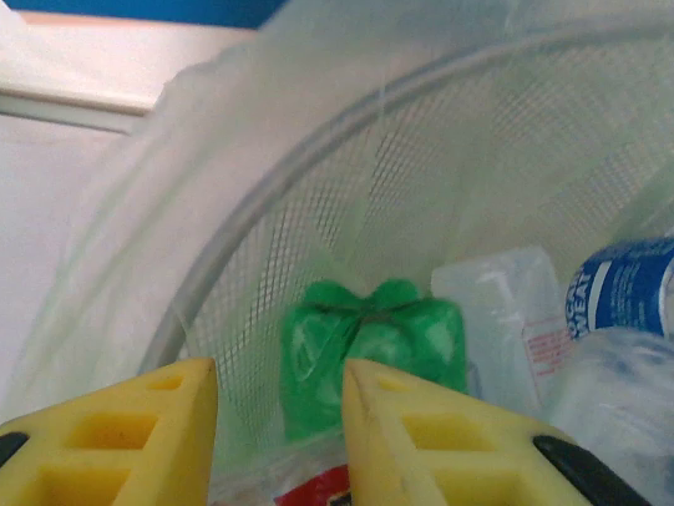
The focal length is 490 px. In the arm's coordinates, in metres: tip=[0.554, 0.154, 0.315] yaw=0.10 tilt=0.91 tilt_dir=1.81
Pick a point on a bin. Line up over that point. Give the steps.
Bin: pixel (252, 271)
Going straight down, the gripper lands at: (313, 400)
Offset right in the image ≈ -0.009 m
Offset up in the image ≈ 0.028 m
Image right, in the arm's axes = (cos(yaw), sin(yaw)) = (cos(0.10), sin(0.10)) = (0.995, 0.100)
Image up, in the arm's axes = (-sin(yaw), cos(yaw)) = (-0.100, 0.995)
Move = offset right · image right + offset up · image up = -0.009 · (0.995, 0.100) + 0.028 · (-0.100, 0.995) = (-0.012, 0.027) m
New position = tip + move = (0.554, 0.154) + (-0.012, 0.027) = (0.542, 0.181) m
Distance to move = √((-0.012)² + 0.027²) = 0.030 m
Lined up to begin with (within 0.02 m)? 0.030 ≥ 0.02, so no
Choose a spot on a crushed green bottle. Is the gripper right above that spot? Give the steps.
Crushed green bottle: pixel (374, 339)
Going straight down, the gripper lands at: (313, 400)
Offset right in the image ≈ 0.019 m
Offset up in the image ≈ 0.017 m
Image right, in the arm's axes = (cos(yaw), sin(yaw)) = (cos(0.10), sin(0.10)) = (0.995, 0.100)
Image up, in the arm's axes = (-sin(yaw), cos(yaw)) = (-0.100, 0.995)
Move = offset right · image right + offset up · image up = 0.019 · (0.995, 0.100) + 0.017 · (-0.100, 0.995) = (0.017, 0.019) m
New position = tip + move = (0.554, 0.154) + (0.017, 0.019) = (0.571, 0.173) m
Distance to move = √(0.017² + 0.019²) = 0.025 m
Lined up (within 0.02 m)? 0.025 ≥ 0.02, so no
